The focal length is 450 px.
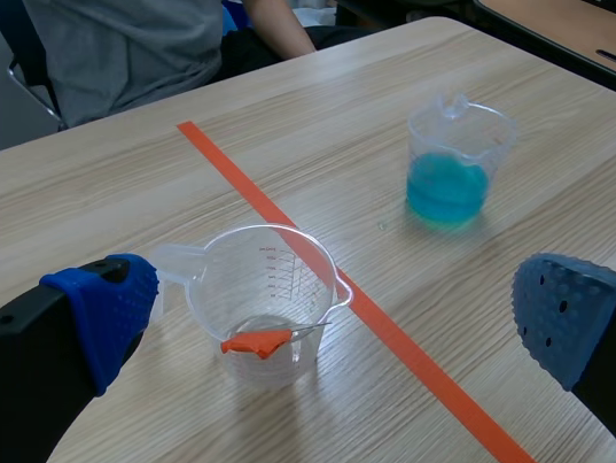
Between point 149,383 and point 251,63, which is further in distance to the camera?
point 251,63

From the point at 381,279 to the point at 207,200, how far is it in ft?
0.614

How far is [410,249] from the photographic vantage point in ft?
1.353

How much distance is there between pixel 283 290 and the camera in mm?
334

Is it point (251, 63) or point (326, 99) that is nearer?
point (326, 99)

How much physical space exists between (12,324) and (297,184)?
40.4cm

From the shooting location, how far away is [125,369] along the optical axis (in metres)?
0.317

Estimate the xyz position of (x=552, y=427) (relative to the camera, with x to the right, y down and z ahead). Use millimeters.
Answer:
(168, 135, 303)

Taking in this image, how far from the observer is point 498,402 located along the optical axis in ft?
1.032

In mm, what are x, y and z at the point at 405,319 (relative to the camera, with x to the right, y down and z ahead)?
(78, 71, 359)

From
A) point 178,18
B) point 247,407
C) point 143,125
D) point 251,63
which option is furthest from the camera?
point 251,63

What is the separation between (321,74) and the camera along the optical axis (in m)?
0.628

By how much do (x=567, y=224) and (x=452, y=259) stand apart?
0.136m

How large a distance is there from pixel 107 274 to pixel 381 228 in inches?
14.02

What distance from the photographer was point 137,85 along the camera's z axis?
776mm

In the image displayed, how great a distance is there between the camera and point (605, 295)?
8.1cm

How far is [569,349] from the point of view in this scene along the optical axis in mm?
90

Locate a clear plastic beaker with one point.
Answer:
[264,299]
